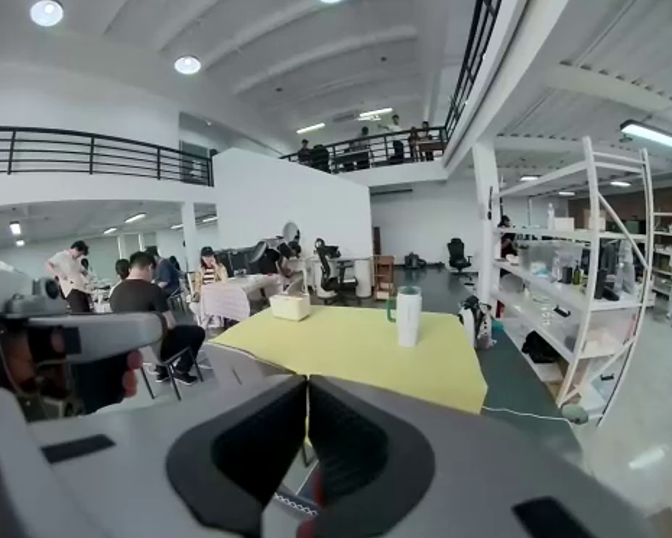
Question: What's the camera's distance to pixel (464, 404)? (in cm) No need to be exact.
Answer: around 58 cm

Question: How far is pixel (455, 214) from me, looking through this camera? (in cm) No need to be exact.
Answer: around 596 cm

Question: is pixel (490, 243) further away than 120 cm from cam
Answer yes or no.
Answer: yes

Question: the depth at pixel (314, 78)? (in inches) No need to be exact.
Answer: around 216 in

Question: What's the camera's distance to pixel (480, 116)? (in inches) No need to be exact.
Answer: around 84 in

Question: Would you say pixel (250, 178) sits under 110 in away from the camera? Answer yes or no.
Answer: no

